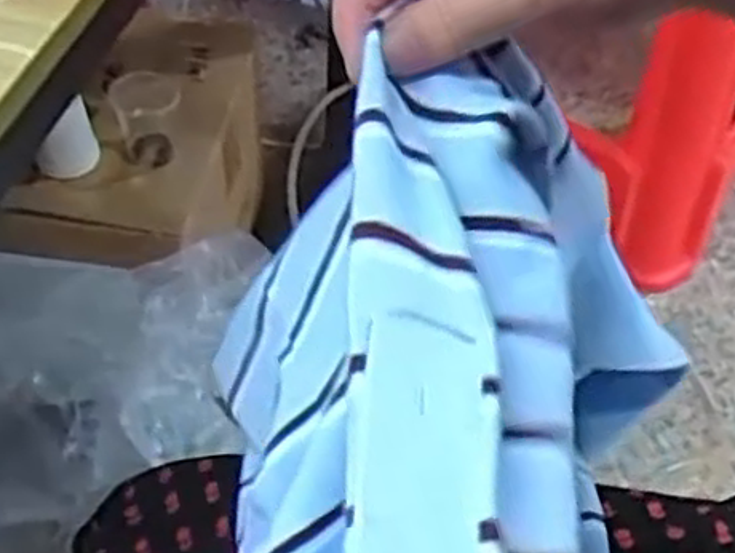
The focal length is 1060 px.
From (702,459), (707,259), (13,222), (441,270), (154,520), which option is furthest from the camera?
(707,259)

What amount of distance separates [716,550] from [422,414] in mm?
258

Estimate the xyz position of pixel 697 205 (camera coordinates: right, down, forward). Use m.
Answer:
(0.402, -0.087, 1.312)

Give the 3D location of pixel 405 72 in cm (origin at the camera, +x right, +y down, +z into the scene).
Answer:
(1.1, -6.2, 32.4)

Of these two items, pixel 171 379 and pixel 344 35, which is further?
pixel 171 379

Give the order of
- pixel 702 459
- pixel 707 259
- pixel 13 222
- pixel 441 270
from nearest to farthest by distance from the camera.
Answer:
pixel 441 270
pixel 13 222
pixel 702 459
pixel 707 259

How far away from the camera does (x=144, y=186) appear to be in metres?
0.992

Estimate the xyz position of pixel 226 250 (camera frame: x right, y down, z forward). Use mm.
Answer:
(-137, -26, 1021)

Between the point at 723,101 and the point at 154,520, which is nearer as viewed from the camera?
the point at 154,520

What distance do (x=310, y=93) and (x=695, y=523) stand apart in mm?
1124

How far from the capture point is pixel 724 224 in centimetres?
142.3

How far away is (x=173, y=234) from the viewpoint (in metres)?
0.979

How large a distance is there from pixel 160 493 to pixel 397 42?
0.298 meters

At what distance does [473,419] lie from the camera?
0.767ft

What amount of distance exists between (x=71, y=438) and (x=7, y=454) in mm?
91

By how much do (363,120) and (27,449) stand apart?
0.877m

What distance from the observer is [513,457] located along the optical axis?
25.0 cm

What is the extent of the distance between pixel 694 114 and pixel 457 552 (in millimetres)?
1094

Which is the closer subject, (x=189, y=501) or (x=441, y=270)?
(x=441, y=270)

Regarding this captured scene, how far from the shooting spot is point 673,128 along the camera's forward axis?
1.219m

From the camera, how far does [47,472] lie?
1.063m

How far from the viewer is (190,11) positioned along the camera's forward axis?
66.39 inches

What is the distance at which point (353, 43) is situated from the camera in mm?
325
